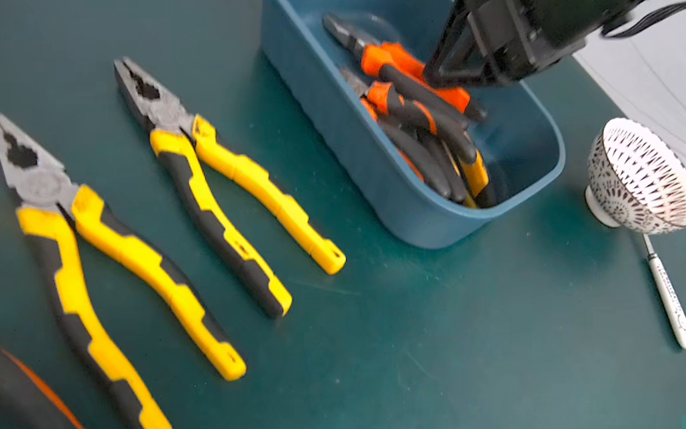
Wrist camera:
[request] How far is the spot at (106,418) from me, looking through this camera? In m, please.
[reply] 0.209 m.
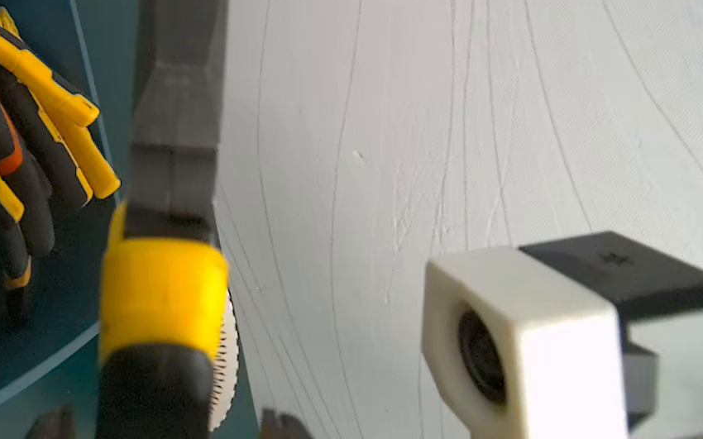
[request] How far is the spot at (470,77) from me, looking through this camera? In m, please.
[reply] 0.568 m.
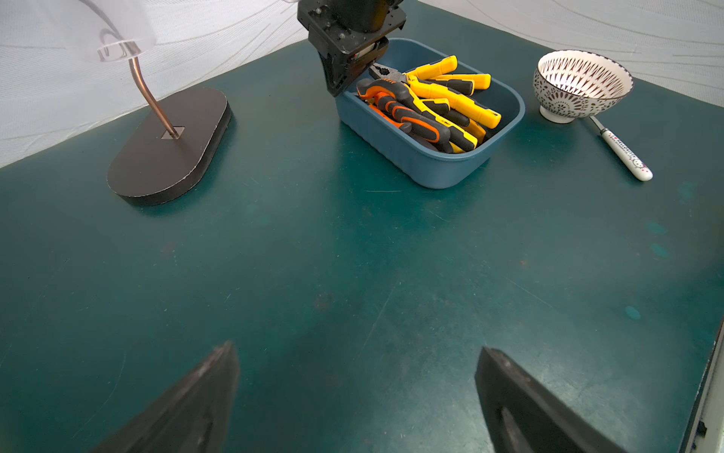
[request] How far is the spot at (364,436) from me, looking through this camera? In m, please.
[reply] 0.193 m.
